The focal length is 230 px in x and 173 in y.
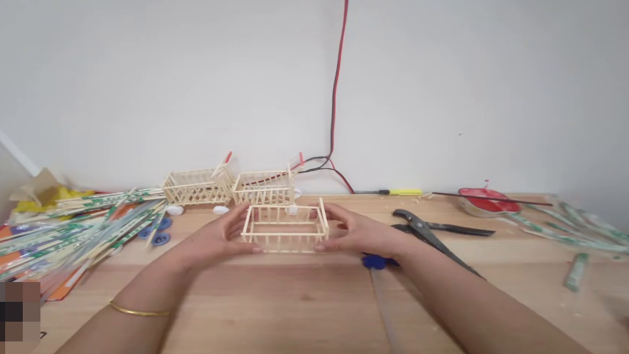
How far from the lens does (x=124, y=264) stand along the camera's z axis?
33.9 cm

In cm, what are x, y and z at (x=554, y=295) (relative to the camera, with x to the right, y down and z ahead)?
(33.0, 22.2, 39.5)

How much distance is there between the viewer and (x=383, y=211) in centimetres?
52.9

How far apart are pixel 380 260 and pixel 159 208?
16.97 inches

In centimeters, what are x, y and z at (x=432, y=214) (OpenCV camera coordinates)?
(23.5, 10.3, 52.9)

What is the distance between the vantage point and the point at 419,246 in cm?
32.2

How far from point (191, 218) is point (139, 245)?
0.111 m

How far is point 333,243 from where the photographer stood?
1.084 ft

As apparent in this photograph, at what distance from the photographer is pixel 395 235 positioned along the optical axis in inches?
12.98

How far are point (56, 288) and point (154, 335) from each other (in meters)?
0.194

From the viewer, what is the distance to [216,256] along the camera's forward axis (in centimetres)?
29.6

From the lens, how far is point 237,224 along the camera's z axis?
0.381m

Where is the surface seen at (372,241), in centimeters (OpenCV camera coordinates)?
(7.3, 11.2, 32.5)

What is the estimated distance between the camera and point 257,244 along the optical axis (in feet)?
1.094

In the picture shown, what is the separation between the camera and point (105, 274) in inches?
12.50
